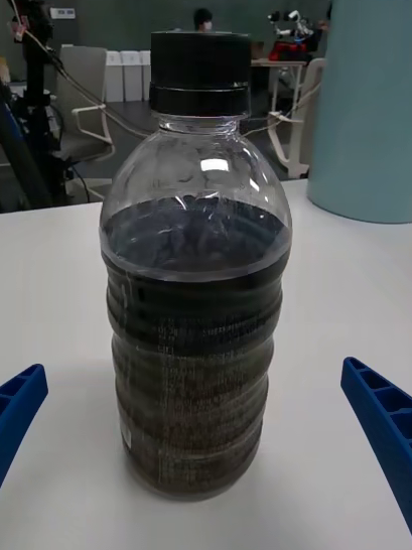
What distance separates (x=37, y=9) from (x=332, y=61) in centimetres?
48.7

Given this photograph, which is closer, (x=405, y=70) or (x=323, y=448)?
(x=323, y=448)

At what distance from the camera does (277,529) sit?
0.545 feet

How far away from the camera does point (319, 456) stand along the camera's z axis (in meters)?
0.19

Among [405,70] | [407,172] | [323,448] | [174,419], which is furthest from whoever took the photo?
[407,172]

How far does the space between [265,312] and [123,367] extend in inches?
2.28

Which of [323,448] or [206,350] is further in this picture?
[323,448]

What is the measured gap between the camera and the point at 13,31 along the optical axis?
57.9 centimetres

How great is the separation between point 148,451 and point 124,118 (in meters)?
5.32

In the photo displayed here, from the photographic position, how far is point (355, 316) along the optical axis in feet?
0.96

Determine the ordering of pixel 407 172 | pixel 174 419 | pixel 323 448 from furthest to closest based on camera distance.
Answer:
pixel 407 172 > pixel 323 448 > pixel 174 419

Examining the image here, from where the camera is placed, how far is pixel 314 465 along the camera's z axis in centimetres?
19.0

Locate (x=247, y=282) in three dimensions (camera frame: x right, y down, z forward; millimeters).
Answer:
(13, 2, 123)

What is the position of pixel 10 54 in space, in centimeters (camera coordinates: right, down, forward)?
(-263.6, -296.9, 511.6)

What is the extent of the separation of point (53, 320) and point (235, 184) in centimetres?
21.2

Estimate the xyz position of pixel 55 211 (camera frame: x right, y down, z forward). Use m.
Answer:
(-0.175, -0.075, 0.453)

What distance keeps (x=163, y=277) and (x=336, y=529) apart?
133 millimetres

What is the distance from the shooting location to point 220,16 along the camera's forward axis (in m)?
6.20

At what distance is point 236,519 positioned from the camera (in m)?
0.17

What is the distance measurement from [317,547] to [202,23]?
5.78 metres

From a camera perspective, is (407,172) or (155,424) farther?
(407,172)

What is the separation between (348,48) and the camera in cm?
38.0

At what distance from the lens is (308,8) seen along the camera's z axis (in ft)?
21.47
